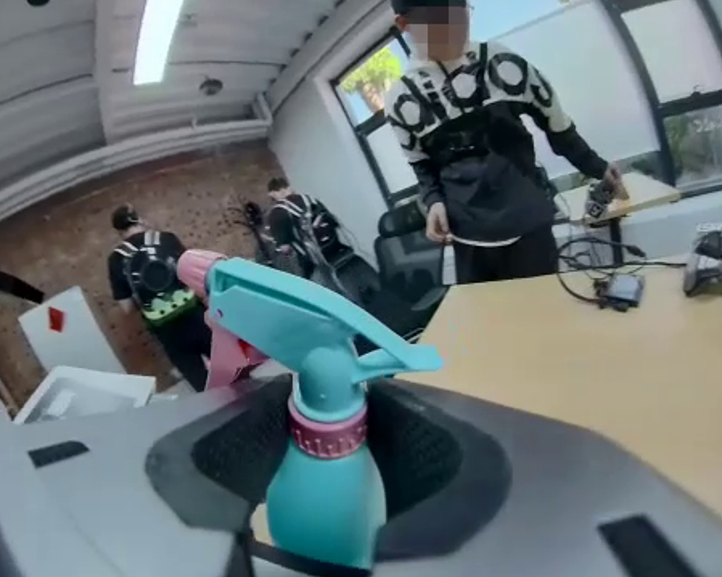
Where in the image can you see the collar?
(328, 434)

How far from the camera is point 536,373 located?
0.430 meters

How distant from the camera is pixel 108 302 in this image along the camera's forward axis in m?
1.538

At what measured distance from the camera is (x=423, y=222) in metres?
1.398

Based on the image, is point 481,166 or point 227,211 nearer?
point 481,166

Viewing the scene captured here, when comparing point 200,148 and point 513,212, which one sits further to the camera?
point 200,148

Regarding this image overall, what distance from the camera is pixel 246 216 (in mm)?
2494

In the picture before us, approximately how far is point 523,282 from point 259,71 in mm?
2969

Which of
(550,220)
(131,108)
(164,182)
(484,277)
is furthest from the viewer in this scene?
(164,182)

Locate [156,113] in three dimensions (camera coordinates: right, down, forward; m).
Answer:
(-1.988, -1.701, 1.522)

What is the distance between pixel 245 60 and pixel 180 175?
1392 mm

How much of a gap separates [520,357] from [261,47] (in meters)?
2.868

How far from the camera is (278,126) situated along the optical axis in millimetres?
2581

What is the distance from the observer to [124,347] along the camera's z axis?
1610mm

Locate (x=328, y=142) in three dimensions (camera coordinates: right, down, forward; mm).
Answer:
(-334, -1635, 2405)

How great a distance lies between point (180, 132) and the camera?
64.60 inches

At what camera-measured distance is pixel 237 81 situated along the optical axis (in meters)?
1.795

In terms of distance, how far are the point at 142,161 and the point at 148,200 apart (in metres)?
0.425
